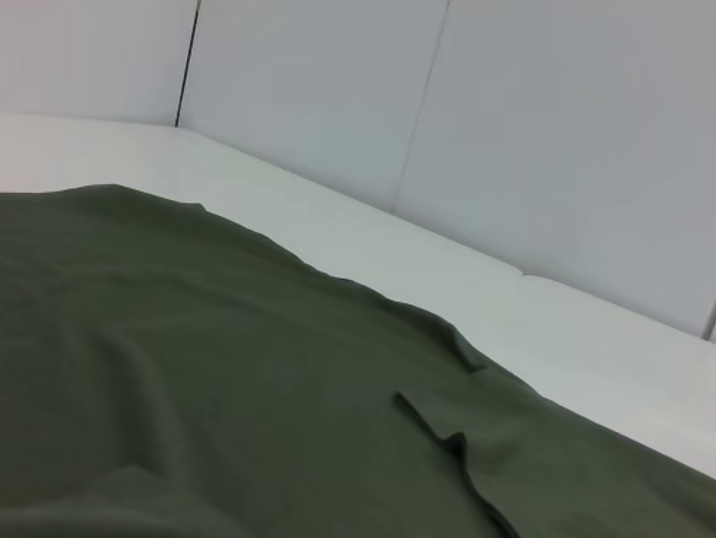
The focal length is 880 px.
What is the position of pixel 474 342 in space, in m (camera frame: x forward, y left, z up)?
(0.682, -0.089, -0.057)

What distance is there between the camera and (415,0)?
1.045m

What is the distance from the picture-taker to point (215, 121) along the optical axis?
124.3 centimetres

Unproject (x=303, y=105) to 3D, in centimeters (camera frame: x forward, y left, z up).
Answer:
(115.5, 7.1, 21.5)

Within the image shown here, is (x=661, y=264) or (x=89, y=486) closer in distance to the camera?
(x=89, y=486)

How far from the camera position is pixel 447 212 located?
3.424ft

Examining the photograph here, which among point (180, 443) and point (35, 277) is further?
point (35, 277)

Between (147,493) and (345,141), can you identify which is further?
(345,141)

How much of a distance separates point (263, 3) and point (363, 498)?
0.903 m

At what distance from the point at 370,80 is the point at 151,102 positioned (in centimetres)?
33.5

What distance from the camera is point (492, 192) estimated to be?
3.302 ft

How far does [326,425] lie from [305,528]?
0.332 feet

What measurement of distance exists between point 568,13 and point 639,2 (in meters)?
0.073

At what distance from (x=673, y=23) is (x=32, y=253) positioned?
634mm

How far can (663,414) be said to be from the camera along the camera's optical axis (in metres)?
0.637

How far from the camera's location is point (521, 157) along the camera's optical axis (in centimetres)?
98.2

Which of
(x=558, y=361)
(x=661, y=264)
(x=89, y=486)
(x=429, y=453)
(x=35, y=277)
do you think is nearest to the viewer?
(x=89, y=486)

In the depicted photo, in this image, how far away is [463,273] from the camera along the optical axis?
2.918ft

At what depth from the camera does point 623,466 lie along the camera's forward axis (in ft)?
1.705

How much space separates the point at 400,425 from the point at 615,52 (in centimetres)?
56.8

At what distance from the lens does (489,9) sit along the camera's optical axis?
990 mm

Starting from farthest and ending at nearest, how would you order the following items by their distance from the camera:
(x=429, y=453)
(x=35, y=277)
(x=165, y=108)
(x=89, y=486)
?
(x=165, y=108)
(x=35, y=277)
(x=429, y=453)
(x=89, y=486)

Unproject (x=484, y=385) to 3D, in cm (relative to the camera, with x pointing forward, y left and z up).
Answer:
(57.0, -8.1, -7.4)
